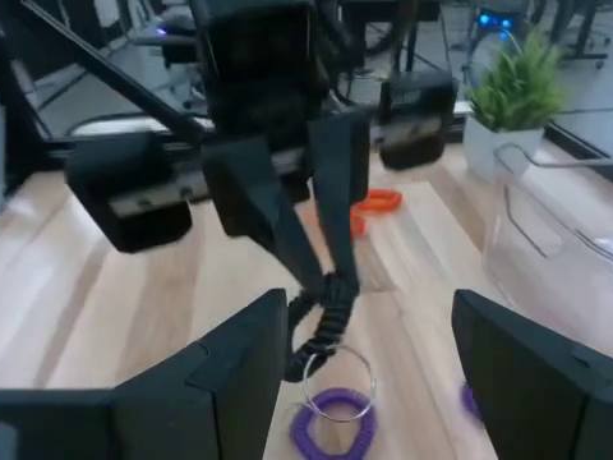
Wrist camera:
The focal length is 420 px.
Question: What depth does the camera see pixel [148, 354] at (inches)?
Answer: 11.8

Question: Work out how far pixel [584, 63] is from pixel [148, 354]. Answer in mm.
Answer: 4742

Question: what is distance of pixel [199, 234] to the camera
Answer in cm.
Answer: 42.1

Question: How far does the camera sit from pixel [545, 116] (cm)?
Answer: 43.5

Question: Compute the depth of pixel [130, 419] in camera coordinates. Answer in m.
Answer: 0.039

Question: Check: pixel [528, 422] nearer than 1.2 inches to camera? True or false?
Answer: false

